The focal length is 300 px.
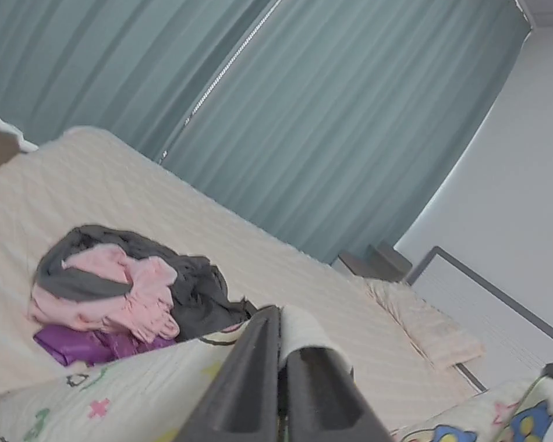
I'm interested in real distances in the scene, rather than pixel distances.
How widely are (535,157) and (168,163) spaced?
2192 mm

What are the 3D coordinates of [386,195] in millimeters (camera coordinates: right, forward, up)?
(736, 1958, 158)

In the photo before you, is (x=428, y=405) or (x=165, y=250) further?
(x=428, y=405)

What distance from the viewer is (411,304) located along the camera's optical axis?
1623mm

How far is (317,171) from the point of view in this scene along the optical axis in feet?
5.707

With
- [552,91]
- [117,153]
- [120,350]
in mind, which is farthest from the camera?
[552,91]

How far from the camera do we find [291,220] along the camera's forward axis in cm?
183.3

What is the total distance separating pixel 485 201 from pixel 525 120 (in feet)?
2.174

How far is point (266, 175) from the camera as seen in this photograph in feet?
5.463

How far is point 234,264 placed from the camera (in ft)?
3.084

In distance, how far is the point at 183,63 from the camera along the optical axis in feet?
4.226

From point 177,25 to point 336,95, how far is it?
3.024 ft

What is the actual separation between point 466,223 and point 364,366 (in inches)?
53.75

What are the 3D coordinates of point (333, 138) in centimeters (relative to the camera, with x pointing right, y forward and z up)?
(32.9, 166.9, 47.0)

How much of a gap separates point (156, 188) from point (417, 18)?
1.763m

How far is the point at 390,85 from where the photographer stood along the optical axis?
1618 mm

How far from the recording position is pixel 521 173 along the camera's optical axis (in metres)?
1.553

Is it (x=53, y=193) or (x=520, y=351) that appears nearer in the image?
(x=53, y=193)

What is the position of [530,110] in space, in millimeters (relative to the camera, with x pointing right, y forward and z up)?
(1782, 1611, 680)

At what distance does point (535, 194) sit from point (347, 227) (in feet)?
3.913

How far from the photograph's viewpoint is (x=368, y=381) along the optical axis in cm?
81.3

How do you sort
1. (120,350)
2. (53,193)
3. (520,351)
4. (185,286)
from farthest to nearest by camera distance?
(520,351) > (53,193) > (185,286) > (120,350)

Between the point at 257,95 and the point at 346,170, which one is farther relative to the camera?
the point at 346,170
